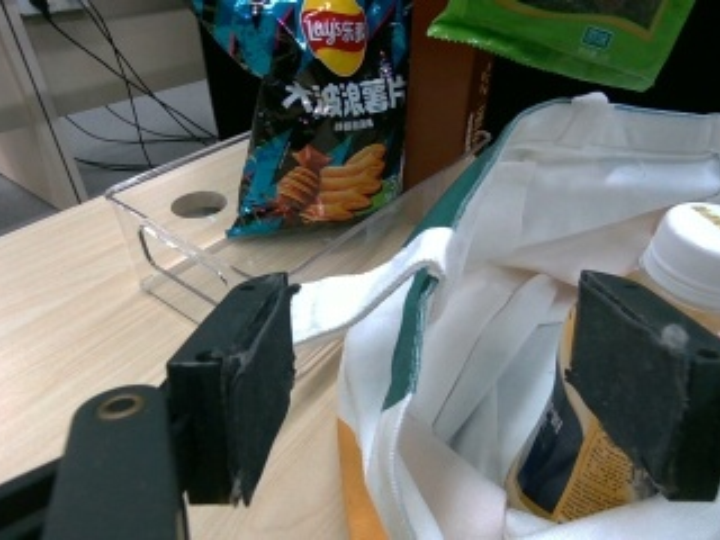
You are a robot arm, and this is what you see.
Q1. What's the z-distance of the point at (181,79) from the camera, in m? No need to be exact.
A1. 1.67

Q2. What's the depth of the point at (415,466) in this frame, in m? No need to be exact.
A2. 0.21

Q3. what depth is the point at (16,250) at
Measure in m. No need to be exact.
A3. 0.40

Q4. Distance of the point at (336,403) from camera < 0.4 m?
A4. yes

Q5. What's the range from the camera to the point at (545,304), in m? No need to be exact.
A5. 0.33

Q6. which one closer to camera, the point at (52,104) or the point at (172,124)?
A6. point at (52,104)

